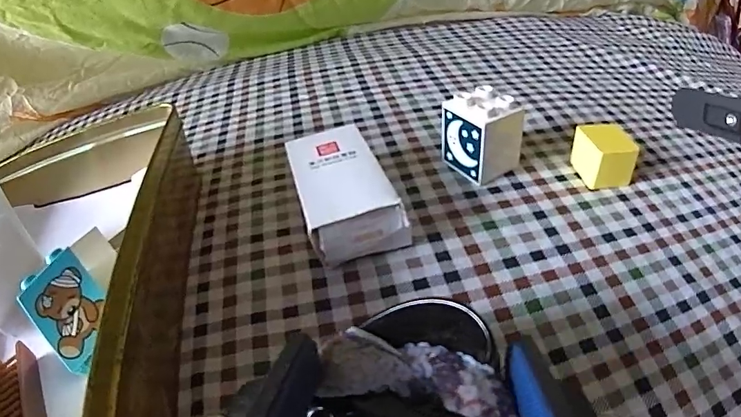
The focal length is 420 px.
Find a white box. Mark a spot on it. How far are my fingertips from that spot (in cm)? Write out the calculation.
Where the fingertips would meet: at (409, 348), depth ≈ 13.1 cm
White box: at (355, 216), depth ≈ 16.8 cm
Ahead = object depth − fingertip depth = 16.8 − 13.1 = 3.7 cm
Right of the fingertips ≈ -2.2 cm
Down from the fingertips ≈ -4.3 cm
Distance = √(ahead² + right² + down²) = √(3.7² + (-2.2)² + (-4.3)²) = 6.1 cm
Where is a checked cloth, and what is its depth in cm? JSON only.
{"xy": [693, 294], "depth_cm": 16.1}
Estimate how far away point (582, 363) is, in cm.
14.4
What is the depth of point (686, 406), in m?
0.125
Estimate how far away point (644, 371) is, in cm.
13.8
